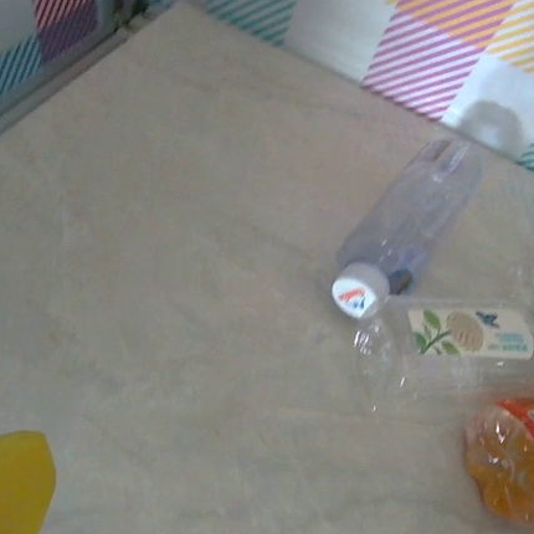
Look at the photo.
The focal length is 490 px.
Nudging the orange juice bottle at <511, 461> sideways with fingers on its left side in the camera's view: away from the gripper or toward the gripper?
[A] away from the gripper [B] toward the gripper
A
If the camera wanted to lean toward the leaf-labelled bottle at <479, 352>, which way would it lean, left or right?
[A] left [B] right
B
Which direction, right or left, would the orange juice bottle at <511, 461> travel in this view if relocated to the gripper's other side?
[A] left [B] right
A
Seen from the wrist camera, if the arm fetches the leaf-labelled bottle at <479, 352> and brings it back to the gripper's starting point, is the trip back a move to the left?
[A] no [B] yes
B
